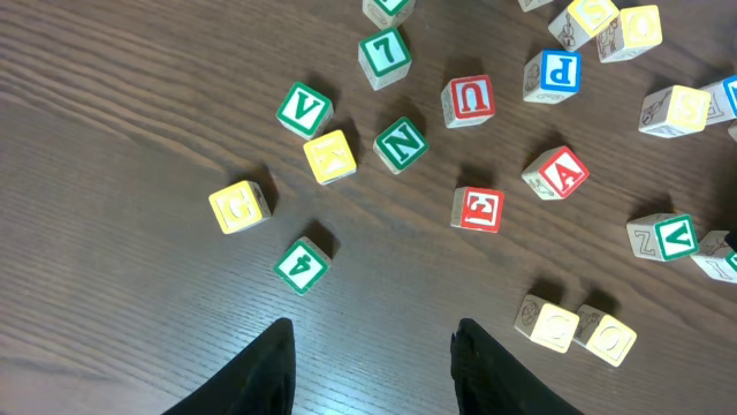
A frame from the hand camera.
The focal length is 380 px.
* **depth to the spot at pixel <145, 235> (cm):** 29.2
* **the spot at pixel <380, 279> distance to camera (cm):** 29.9
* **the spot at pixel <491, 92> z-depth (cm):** 27.2
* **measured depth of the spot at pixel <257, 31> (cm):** 29.6
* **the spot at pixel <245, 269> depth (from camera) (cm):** 29.5
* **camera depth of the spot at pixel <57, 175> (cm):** 28.9
